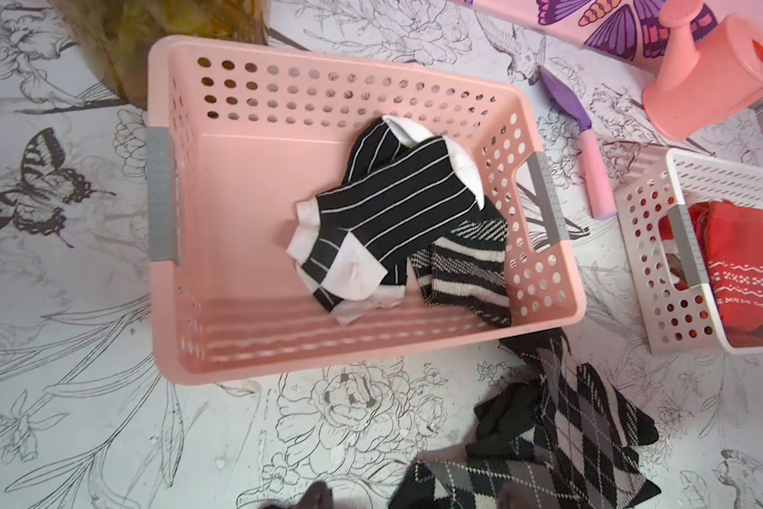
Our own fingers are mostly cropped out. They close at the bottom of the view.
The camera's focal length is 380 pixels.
To grasp the pink basket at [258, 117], the jaws have to slide left.
As shown by the wrist cam, the gripper reaches the pink basket in aim by moving up.
The approach depth from the fingertips to the pink basket is about 27 cm.
